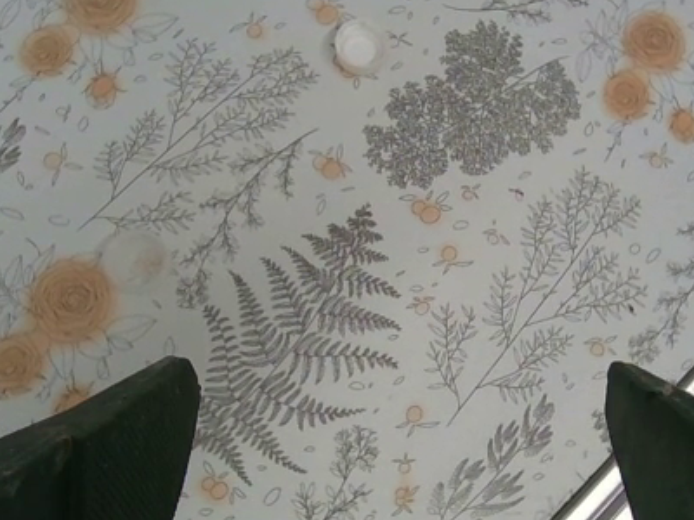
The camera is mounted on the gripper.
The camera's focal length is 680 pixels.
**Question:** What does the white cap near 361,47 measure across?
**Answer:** 3 cm.

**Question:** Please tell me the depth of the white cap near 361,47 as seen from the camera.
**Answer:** 39 cm.

